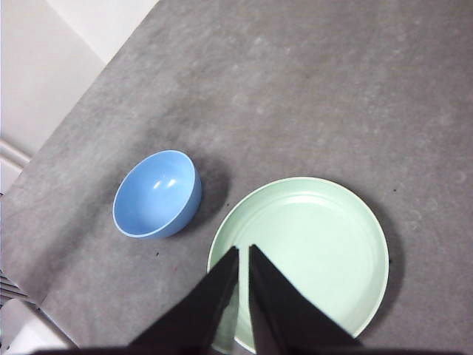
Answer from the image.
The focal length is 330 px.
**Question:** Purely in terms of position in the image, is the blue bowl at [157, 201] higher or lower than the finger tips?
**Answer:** higher

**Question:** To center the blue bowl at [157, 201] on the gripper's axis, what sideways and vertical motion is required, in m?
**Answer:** left: 0.130, then down: 0.148

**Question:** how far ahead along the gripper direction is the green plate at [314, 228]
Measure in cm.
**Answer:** 23.6

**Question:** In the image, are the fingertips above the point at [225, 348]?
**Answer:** yes

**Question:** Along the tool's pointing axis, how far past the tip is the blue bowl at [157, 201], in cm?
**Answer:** 35.6

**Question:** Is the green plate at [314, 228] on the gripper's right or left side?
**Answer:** right

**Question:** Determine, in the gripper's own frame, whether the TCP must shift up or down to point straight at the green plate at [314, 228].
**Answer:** down

